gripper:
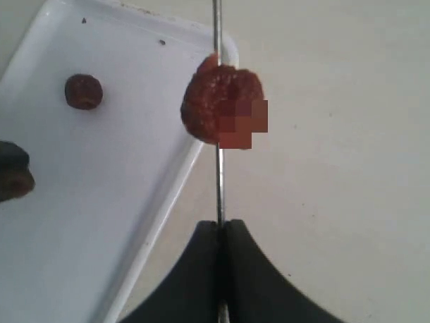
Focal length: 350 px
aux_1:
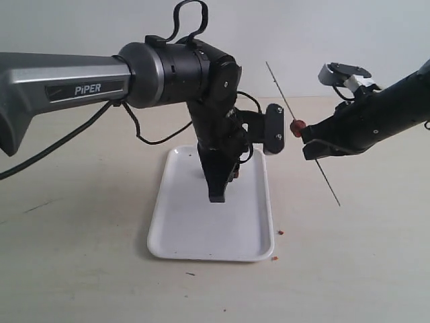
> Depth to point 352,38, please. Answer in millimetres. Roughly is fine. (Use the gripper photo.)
Looks like 205 mm.
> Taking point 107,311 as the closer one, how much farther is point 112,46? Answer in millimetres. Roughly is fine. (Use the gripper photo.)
Roughly 48 mm farther from the camera.
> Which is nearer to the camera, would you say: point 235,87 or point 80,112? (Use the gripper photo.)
Point 235,87, I think.
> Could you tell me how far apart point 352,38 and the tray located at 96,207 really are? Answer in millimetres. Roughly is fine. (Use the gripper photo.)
Somewhere around 195 mm.
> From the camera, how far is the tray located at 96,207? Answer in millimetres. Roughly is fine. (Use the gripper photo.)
239 mm.
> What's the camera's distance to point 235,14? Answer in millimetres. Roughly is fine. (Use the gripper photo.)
That's 236 mm.
